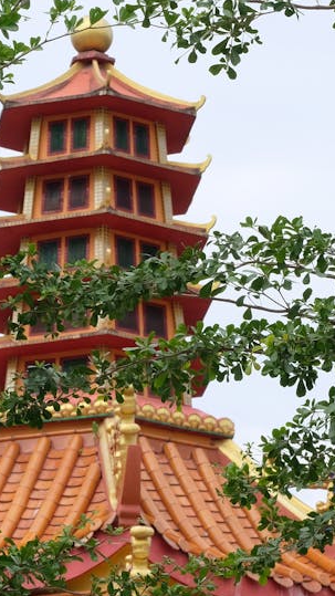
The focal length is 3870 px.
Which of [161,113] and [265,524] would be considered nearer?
[265,524]

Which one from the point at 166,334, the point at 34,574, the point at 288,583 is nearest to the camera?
the point at 34,574

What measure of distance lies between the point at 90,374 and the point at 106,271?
787 millimetres

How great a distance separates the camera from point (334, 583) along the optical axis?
30.5 m

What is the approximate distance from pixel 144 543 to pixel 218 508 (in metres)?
6.21

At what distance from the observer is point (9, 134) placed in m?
39.1

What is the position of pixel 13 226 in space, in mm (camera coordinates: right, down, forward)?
(-1476, -690, 37142)

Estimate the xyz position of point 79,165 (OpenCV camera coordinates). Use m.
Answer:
(-0.86, -1.28, 37.40)

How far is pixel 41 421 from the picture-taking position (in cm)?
1779

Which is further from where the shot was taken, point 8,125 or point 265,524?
point 8,125

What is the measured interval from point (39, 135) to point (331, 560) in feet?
27.1

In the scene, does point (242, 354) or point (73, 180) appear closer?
point (242, 354)

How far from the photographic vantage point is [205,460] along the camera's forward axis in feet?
111

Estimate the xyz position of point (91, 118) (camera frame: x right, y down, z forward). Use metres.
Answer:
(-0.75, -1.76, 38.03)

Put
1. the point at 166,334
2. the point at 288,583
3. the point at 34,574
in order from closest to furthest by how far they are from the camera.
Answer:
the point at 34,574 < the point at 288,583 < the point at 166,334

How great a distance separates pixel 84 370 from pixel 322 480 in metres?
1.55

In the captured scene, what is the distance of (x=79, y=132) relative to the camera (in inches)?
1500

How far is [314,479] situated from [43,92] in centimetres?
2018

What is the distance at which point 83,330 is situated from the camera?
34.8 m

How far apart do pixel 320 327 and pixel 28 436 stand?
17221 millimetres

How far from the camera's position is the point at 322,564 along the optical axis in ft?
102

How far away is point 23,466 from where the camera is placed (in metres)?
33.4

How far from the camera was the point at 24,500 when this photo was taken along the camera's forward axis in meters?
31.9
